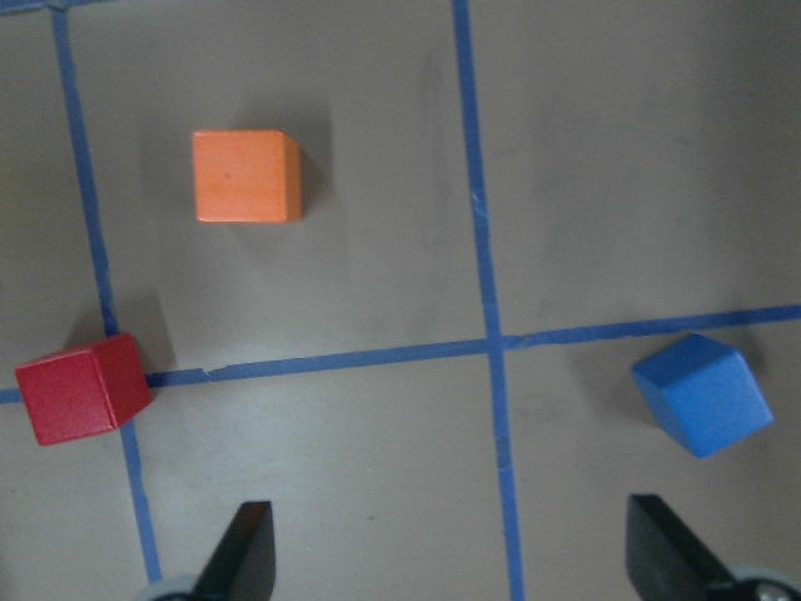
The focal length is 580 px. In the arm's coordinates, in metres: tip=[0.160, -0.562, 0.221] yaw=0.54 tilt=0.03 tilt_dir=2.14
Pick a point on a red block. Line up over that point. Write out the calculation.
Red block: at (81, 391)
Where the gripper would land: (422, 362)
Offset right in the image ≈ -0.195 m
Offset up in the image ≈ -0.003 m
Image right, in the arm's axes = (cos(yaw), sin(yaw)) = (cos(0.54), sin(0.54)) = (0.858, 0.514)
Image up, in the arm's axes = (-sin(yaw), cos(yaw)) = (-0.514, 0.858)
Move = offset right · image right + offset up · image up = -0.195 · (0.858, 0.514) + (-0.003) · (-0.514, 0.858) = (-0.166, -0.103) m
Goal = tip + move = (0.160, -0.562) + (-0.166, -0.103) = (-0.006, -0.665) m
Distance to move = √((-0.166)² + (-0.103)²) = 0.195 m
Lined up to begin with (within 0.02 m)? 0.195 ≥ 0.02, so no
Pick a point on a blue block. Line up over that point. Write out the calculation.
Blue block: at (698, 388)
Where the gripper would land: (422, 362)
Offset right in the image ≈ 0.154 m
Offset up in the image ≈ -0.007 m
Image right, in the arm's axes = (cos(yaw), sin(yaw)) = (cos(0.54), sin(0.54)) = (0.858, 0.514)
Image up, in the arm's axes = (-sin(yaw), cos(yaw)) = (-0.514, 0.858)
Move = offset right · image right + offset up · image up = 0.154 · (0.858, 0.514) + (-0.007) · (-0.514, 0.858) = (0.136, 0.073) m
Goal = tip + move = (0.160, -0.562) + (0.136, 0.073) = (0.296, -0.489) m
Distance to move = √(0.136² + 0.073²) = 0.154 m
Lined up to begin with (within 0.02 m)? 0.154 ≥ 0.02, so no
